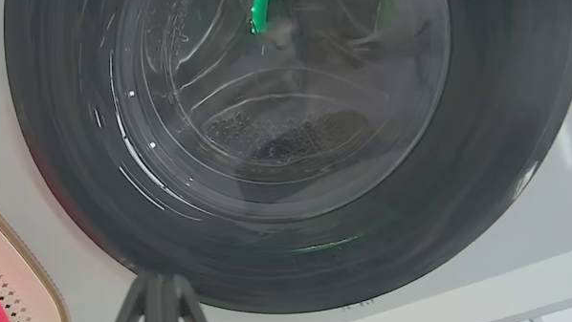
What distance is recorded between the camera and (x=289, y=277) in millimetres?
461

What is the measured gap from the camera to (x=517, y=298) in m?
1.166

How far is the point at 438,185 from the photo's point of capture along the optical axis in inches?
17.48

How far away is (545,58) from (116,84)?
1.119ft

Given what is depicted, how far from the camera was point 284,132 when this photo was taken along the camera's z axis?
0.486m

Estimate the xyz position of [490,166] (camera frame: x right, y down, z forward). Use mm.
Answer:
(162, 8, 431)

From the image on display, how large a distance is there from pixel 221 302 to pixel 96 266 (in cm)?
15.5

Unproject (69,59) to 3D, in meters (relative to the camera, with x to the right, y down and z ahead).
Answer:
(-0.191, -0.093, 0.406)

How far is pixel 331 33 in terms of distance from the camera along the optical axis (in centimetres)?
45.8

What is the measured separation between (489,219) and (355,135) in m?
0.133

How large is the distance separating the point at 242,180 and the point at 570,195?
286 millimetres

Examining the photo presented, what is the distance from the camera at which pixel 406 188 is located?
44.9cm

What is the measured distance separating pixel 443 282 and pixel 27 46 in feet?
1.495

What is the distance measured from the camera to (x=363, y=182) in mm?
468

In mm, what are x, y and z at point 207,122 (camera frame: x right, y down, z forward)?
(-80, -39, 489)

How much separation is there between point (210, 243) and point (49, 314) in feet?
0.657

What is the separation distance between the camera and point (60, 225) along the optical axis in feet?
1.567

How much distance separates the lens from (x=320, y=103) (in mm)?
475
